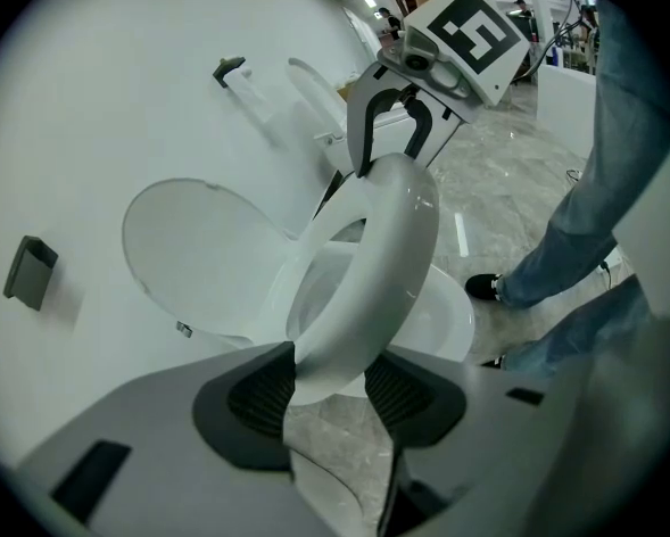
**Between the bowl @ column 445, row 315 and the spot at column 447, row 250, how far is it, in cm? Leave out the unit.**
56.4

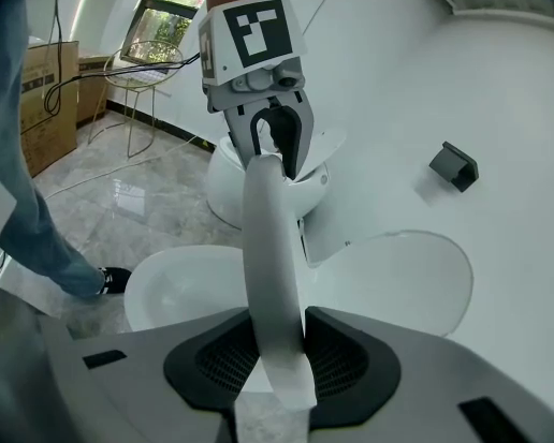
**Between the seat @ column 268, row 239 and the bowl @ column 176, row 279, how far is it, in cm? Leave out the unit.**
37.0

